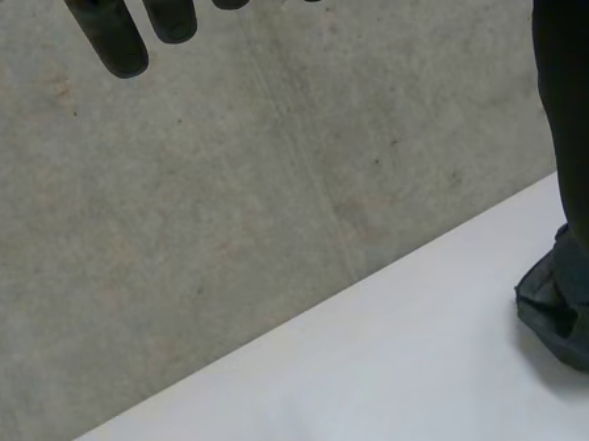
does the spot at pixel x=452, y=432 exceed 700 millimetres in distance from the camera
No.
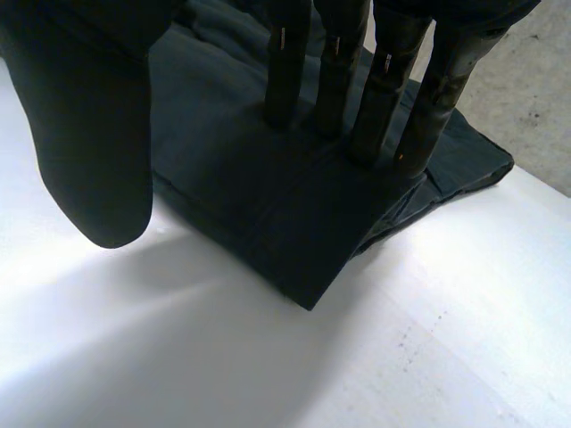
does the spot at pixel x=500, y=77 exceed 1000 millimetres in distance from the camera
No.
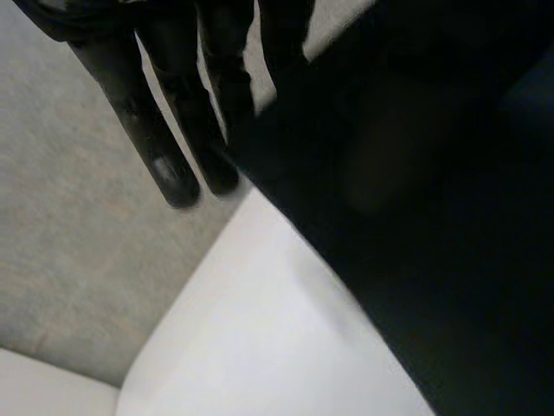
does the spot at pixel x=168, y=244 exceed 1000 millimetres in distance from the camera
No.
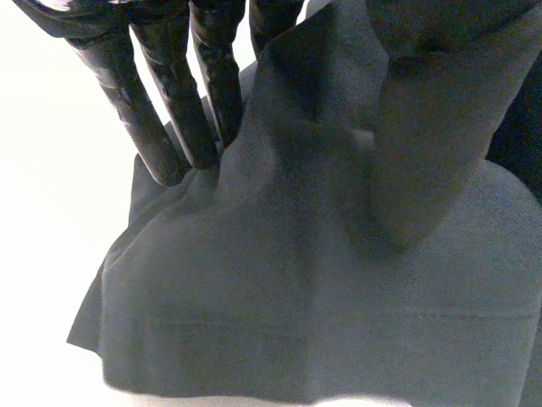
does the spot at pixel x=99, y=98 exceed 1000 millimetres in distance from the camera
No.
